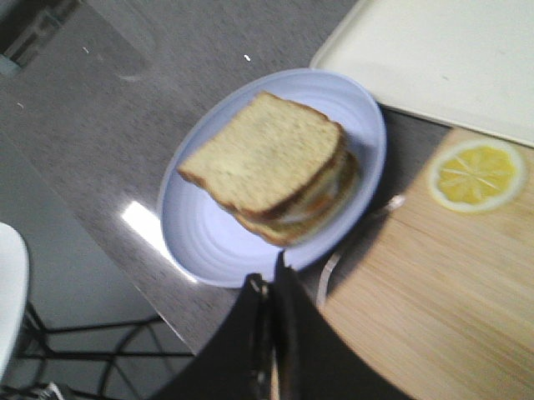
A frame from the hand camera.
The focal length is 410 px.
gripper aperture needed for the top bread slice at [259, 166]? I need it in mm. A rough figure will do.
111 mm
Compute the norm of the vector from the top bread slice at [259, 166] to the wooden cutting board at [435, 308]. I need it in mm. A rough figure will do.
165 mm
